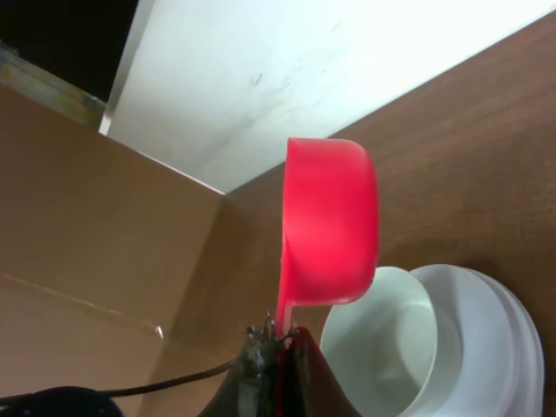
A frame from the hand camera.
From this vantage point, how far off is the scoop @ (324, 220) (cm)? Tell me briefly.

9.9 cm from the camera.

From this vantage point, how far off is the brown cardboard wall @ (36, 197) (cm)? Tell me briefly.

89.5 cm from the camera.

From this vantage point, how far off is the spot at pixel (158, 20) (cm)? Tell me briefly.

59.0 cm from the camera.

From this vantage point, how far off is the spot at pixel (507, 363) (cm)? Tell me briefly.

24.1 cm from the camera.

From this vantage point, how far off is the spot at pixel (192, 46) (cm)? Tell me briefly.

61.7 cm from the camera.

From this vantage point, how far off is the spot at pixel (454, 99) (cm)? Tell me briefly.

46.1 cm from the camera.

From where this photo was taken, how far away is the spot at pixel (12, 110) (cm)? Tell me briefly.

Somewhere near 90.8 cm.

